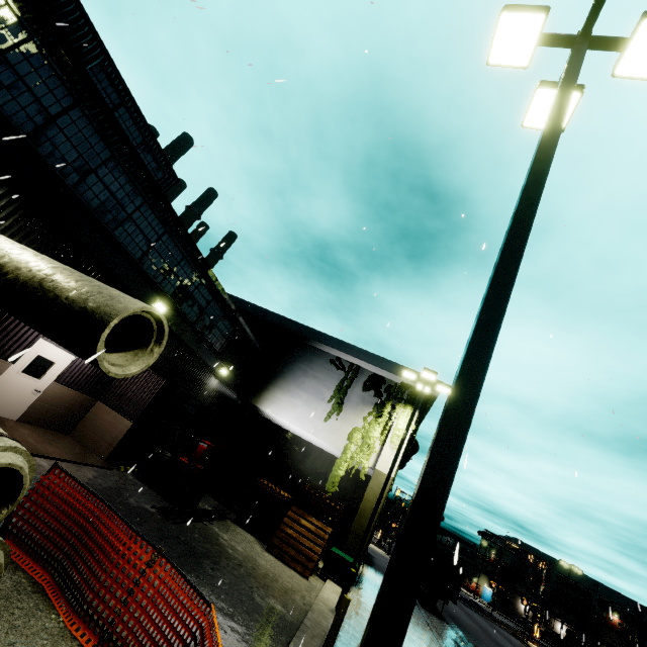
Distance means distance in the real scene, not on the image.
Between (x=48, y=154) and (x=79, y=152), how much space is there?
0.68 meters

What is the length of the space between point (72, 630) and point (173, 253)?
981 centimetres

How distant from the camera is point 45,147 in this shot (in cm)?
719

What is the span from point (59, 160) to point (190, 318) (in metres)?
6.83

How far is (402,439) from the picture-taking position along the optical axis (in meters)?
15.4

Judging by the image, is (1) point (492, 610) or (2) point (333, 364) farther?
(1) point (492, 610)

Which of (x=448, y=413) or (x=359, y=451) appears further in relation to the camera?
(x=359, y=451)

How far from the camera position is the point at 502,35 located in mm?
5023

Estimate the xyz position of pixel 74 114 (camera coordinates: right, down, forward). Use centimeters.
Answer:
(-572, -479, 743)

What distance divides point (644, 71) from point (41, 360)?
51.6 feet

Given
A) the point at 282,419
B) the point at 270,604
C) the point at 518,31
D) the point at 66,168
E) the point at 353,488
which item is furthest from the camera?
the point at 353,488

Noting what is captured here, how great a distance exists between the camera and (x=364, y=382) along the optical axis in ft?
64.1

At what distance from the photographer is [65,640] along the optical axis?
4020 millimetres

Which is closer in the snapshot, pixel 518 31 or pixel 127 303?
pixel 127 303

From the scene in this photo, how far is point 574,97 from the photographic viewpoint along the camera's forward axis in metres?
5.20

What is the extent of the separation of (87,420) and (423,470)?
47.9 feet

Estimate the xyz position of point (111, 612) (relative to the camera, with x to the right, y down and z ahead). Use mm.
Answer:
(-2721, 3708, 4156)

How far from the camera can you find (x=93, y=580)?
4.39 meters

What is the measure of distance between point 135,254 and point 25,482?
8.19 meters

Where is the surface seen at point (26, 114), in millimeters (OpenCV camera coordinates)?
(-6166, -4338, 6723)

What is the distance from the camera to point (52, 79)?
6.88 m

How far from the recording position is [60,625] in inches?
165

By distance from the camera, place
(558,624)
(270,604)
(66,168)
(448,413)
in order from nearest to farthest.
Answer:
1. (448,413)
2. (66,168)
3. (270,604)
4. (558,624)
